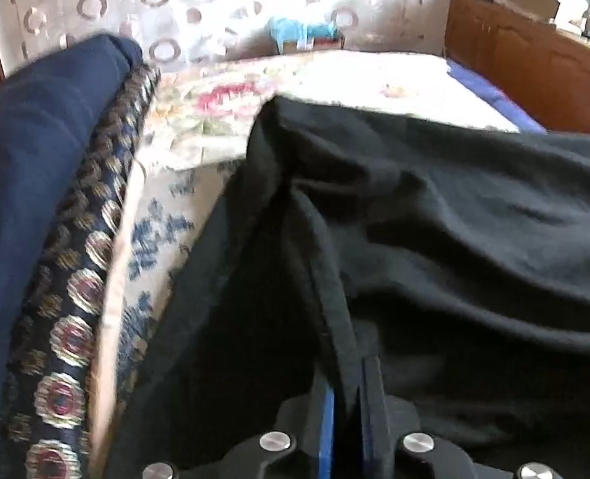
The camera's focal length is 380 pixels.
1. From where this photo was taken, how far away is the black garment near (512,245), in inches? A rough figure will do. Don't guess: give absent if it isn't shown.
7
